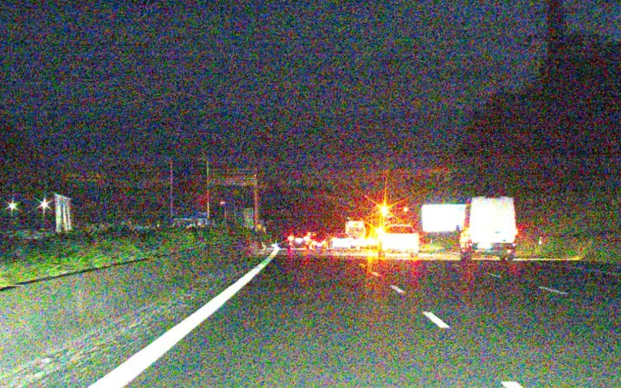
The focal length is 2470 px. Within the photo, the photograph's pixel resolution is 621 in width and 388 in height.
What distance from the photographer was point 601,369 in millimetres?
24680

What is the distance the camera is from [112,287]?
112 feet

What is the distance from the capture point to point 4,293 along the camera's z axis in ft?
77.2

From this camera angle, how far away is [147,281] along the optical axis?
40216 millimetres

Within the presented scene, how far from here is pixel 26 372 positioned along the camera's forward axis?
23.4 metres

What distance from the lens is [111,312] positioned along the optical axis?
109 ft

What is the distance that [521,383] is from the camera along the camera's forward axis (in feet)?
74.2
